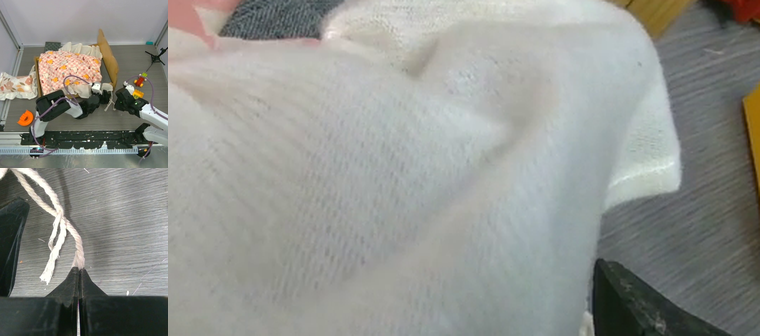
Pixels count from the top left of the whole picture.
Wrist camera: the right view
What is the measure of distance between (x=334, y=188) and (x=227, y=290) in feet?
0.049

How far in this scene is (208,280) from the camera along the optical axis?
2.41 inches

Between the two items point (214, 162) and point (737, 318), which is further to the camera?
point (737, 318)

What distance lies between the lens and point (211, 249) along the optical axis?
6.3 cm

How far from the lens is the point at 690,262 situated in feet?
0.774

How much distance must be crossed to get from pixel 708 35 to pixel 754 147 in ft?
0.222

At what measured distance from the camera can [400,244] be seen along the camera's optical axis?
0.067m

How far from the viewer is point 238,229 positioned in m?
0.064

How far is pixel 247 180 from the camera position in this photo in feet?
0.217

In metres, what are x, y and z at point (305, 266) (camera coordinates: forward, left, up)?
(0.064, 0.016, -0.010)

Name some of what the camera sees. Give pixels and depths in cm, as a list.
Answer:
- white ruffle (322, 214): 6.6 cm

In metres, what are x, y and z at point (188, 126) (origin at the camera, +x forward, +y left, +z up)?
(0.068, 0.029, 0.004)

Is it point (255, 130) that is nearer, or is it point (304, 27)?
point (255, 130)

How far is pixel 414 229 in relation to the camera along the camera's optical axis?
0.223 feet

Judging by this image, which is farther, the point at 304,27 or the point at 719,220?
the point at 719,220

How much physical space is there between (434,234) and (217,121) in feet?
0.087

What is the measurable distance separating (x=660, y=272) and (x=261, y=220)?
0.192 metres

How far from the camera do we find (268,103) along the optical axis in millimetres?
70
